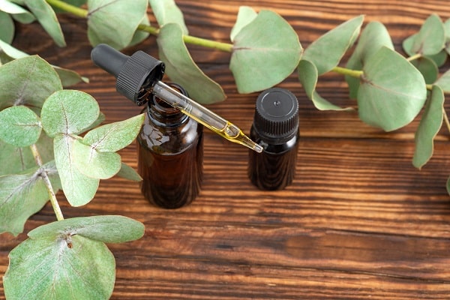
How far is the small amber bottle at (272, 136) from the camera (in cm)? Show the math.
Edges: (276, 87), (272, 190)
True span: about 5.3 cm
Span in the image = sqrt((276 - 272)^2 + (190 - 87)^2) = 103 px
Focal length: about 1130 px
Distance from the camera = focal length * true span / span in the image = 1130 * 5.3 / 103 = 58.1 cm
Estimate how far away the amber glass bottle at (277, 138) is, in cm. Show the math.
Edges: (276, 87), (271, 190)
True span: about 5.3 cm
Span in the image = sqrt((276 - 271)^2 + (190 - 87)^2) = 103 px
Distance from the camera = focal length * true span / span in the image = 1130 * 5.3 / 103 = 58.1 cm
